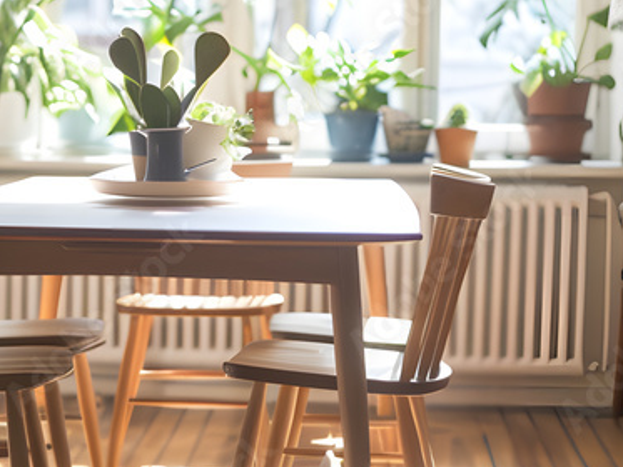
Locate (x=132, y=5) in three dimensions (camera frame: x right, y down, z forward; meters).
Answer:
(-0.60, -0.77, 4.23)

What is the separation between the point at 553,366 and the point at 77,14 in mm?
2038

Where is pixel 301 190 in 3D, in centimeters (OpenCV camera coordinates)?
(-2, -10, 288)

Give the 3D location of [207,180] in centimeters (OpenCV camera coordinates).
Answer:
(-21, -11, 260)

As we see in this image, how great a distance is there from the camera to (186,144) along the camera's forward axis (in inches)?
104

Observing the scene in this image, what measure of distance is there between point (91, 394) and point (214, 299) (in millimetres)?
438

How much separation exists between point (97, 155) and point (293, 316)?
166 cm

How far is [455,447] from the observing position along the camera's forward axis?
3.71m

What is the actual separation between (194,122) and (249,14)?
67.4 inches

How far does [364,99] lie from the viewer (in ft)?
13.7

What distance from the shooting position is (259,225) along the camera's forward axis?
2109 mm

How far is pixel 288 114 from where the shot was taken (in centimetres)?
430

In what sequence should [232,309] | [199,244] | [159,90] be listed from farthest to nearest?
1. [232,309]
2. [159,90]
3. [199,244]

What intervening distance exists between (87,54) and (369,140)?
39.7 inches

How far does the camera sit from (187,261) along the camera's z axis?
2126mm

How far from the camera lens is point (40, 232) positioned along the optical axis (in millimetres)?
2067

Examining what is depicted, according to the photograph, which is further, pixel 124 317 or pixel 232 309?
pixel 124 317

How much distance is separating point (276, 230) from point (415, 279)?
6.98 ft

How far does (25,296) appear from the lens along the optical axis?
4164 millimetres

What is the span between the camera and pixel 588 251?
4199 mm

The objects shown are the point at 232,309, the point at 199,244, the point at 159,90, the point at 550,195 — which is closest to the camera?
the point at 199,244
